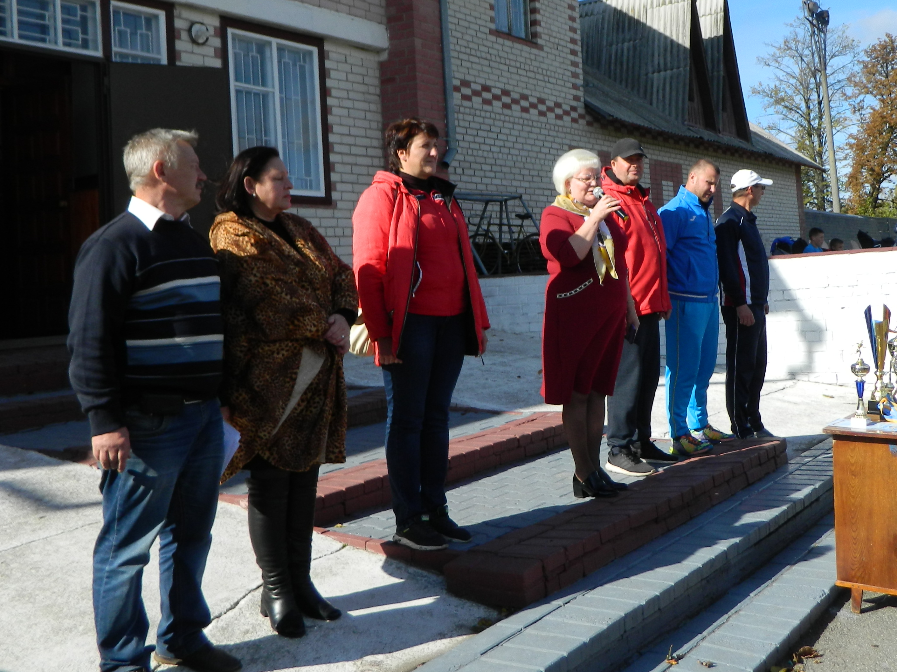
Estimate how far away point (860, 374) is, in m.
5.105
